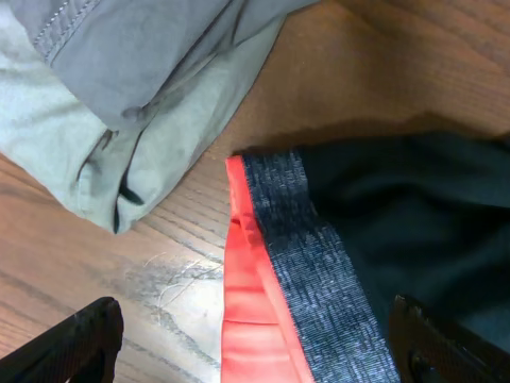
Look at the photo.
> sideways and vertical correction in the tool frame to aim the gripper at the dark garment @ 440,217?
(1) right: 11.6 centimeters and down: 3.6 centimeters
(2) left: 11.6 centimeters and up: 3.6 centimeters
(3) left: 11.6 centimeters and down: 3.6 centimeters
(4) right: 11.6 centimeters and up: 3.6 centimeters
(1) right: 11.6 centimeters and down: 3.6 centimeters
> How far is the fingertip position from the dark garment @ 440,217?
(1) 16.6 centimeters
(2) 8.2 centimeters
(1) 16.6 centimeters
